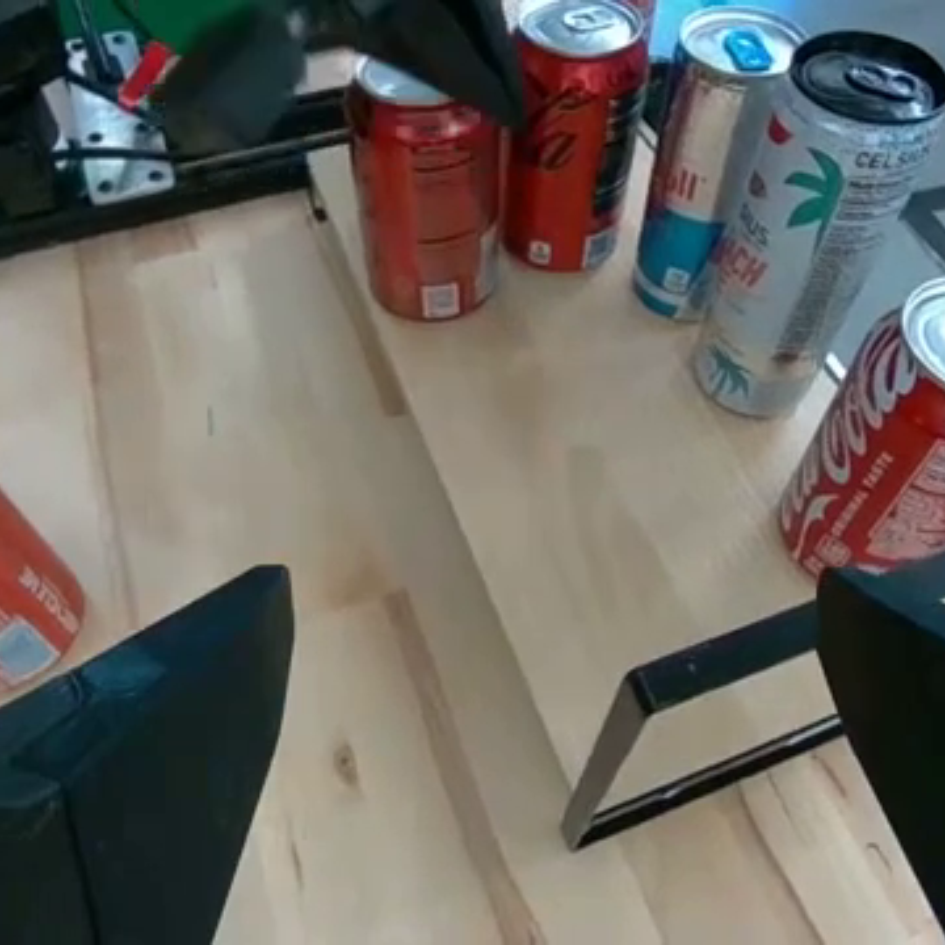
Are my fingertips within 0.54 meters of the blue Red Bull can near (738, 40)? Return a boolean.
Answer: true
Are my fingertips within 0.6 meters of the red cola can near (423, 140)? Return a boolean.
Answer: true
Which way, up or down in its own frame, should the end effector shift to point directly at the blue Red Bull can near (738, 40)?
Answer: up
